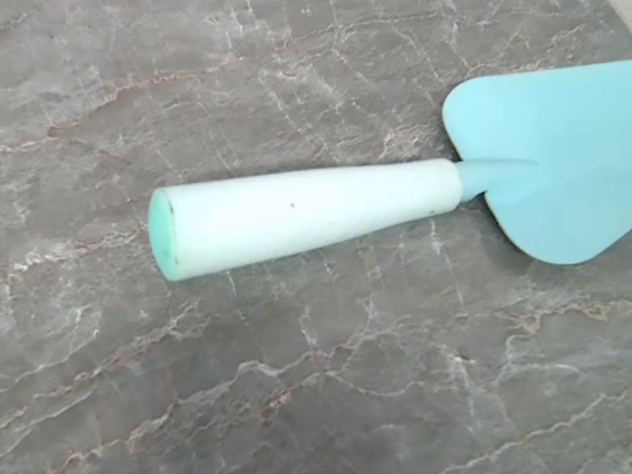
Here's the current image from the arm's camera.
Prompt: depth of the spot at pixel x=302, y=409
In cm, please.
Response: 15.8 cm

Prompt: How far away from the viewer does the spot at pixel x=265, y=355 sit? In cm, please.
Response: 16.3 cm

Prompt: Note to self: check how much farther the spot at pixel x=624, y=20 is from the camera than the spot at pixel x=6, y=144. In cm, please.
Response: 8.7 cm

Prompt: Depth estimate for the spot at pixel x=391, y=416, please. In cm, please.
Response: 16.3 cm

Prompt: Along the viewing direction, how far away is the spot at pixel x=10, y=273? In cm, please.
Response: 15.9 cm

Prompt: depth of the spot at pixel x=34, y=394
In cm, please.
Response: 14.4 cm

